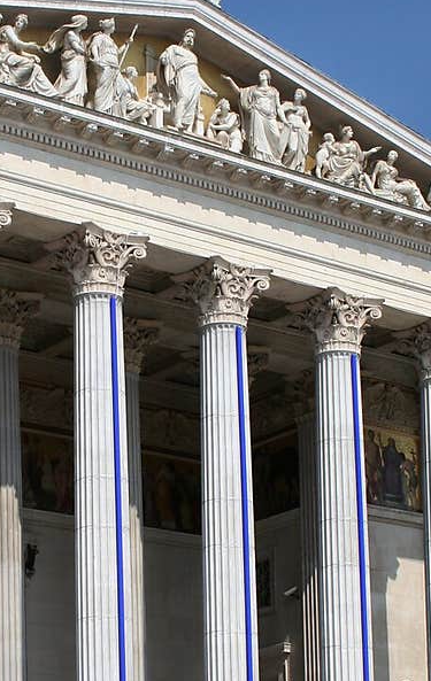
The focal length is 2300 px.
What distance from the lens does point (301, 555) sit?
54571 millimetres

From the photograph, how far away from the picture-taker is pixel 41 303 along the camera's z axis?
5038 centimetres

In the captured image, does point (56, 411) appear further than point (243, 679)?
Yes

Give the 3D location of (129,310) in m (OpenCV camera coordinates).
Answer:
(-1.93, -0.67, 51.41)

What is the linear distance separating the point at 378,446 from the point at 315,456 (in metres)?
2.10

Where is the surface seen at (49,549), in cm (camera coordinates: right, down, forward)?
(-378, 478, 5228)

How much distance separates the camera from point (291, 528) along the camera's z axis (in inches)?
2193

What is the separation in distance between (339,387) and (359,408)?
2.01 feet

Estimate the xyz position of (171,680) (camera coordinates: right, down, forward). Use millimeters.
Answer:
(-1024, 8011, 53887)

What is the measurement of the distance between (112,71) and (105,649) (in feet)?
37.6

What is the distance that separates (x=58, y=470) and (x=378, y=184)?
9.99m

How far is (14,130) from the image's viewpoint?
4389cm

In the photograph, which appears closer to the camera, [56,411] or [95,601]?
[95,601]

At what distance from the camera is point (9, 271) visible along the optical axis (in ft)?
160

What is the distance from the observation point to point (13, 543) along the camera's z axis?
46987 millimetres

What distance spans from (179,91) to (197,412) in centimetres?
1224

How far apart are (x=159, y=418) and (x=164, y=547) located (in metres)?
3.37

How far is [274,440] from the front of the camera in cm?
5677

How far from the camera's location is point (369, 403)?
5618 cm

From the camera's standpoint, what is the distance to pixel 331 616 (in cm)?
4700

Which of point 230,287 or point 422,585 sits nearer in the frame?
point 230,287
